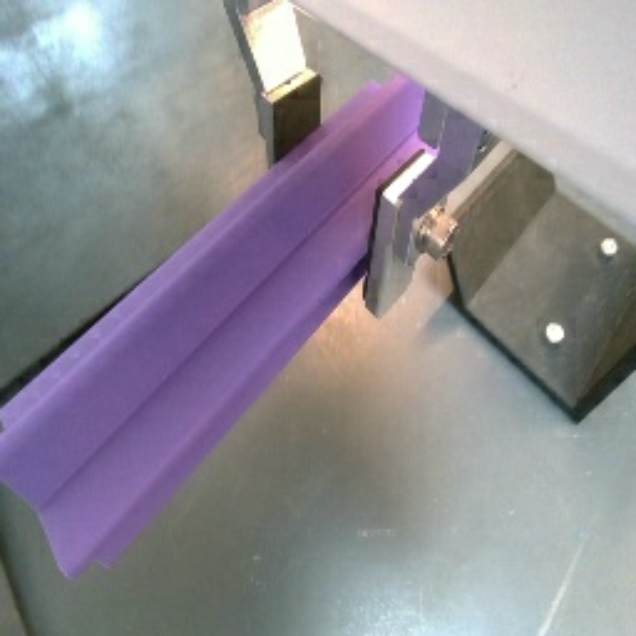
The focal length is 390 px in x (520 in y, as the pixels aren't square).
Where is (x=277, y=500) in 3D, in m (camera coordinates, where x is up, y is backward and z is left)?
(-0.068, -0.196, 0.017)

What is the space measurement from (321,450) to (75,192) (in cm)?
18.1

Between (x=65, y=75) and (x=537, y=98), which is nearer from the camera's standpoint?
(x=537, y=98)

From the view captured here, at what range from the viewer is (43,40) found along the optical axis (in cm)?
21.7

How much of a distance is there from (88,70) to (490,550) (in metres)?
0.295

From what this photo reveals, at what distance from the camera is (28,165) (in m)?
0.215

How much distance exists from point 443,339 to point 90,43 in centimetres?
24.9

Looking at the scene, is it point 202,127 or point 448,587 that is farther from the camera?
point 202,127

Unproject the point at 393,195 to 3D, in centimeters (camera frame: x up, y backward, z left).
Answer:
(2.8, -11.5, -2.5)

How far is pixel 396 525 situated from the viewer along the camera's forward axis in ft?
0.626

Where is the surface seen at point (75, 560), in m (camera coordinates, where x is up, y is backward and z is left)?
(-0.046, -0.097, 0.059)

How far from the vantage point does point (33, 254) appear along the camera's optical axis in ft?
0.713

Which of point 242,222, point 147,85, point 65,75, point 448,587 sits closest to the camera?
point 242,222

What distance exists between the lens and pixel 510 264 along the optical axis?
0.255 m

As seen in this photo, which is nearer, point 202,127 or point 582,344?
point 582,344

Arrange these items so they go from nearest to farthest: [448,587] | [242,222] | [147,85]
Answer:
[242,222]
[448,587]
[147,85]

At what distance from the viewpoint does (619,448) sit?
0.209 meters

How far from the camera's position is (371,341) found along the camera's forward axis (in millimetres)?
237

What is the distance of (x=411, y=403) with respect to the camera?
0.219 metres

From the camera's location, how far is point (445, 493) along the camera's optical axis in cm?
19.8

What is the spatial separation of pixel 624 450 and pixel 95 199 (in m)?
0.318

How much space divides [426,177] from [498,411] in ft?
0.471
